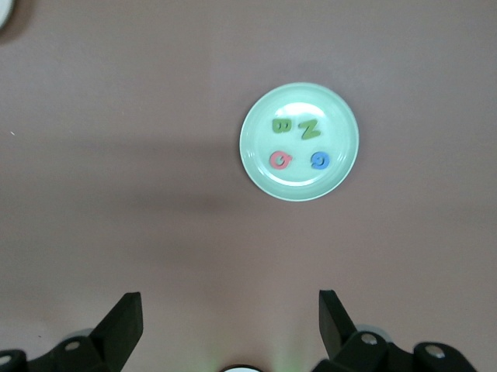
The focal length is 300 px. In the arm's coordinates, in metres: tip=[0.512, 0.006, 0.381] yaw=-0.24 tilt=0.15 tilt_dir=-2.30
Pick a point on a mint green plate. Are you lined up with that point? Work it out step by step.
Mint green plate: pixel (299, 137)
Spot straight below the gripper: (257, 167)
Offset right in the picture ≈ 0.073 m
Offset up in the picture ≈ 0.051 m
Picture right, in the arm's axes = (cos(yaw), sin(yaw)) = (cos(-0.24), sin(-0.24)) = (0.971, -0.238)
Picture up, in the arm's axes = (-sin(yaw), cos(yaw)) = (0.238, 0.971)
Move = offset right × picture right + offset up × picture up = 0.073 × (0.971, -0.238) + 0.051 × (0.238, 0.971) = (0.083, 0.032) m
New position = tip + move = (0.512, 0.006) + (0.083, 0.032) = (0.595, 0.038) m
Length of the move = √(0.083² + 0.032²) = 0.089 m
Lined up (within 0.02 m)? 0.089 ≥ 0.02, so no
